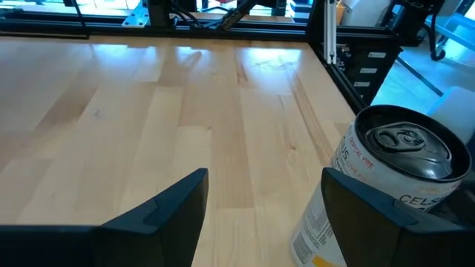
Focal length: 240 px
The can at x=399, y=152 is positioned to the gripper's right.
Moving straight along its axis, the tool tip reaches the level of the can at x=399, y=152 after 11 millimetres.
